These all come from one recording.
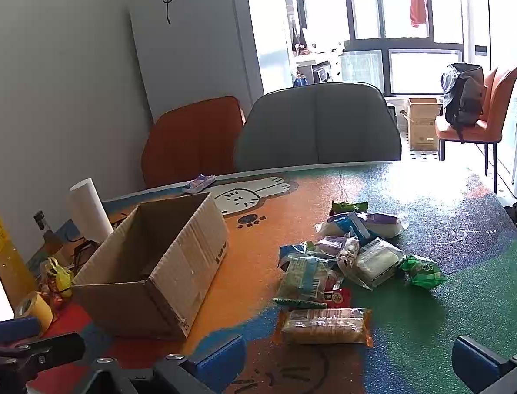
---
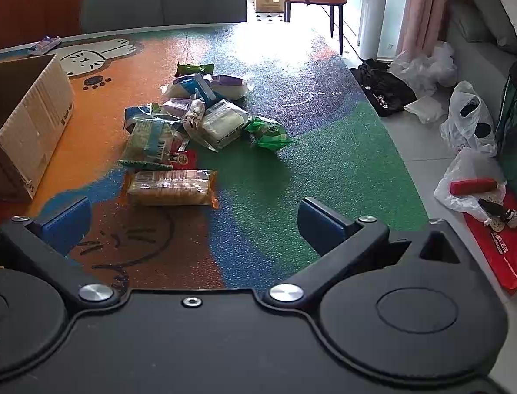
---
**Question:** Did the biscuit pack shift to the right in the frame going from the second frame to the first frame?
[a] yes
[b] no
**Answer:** a

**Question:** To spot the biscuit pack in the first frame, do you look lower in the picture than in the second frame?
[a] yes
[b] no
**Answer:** a

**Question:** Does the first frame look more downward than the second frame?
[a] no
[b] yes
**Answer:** a

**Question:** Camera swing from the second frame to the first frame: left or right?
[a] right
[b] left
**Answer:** b

